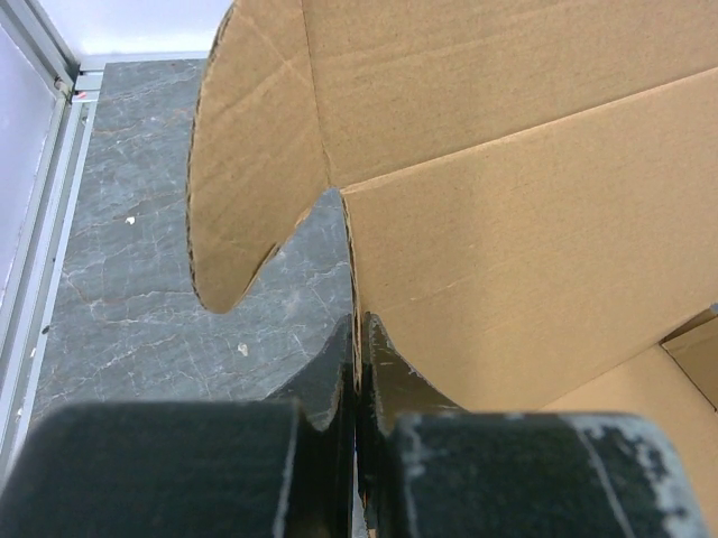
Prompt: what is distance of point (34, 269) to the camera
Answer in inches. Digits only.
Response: 14.2

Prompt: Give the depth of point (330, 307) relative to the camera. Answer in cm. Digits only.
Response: 35.3

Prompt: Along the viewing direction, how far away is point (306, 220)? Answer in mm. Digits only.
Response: 388

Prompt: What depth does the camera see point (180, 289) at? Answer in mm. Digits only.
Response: 355

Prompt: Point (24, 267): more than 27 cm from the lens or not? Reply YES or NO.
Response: YES

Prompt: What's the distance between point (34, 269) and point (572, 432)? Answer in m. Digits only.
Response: 0.438

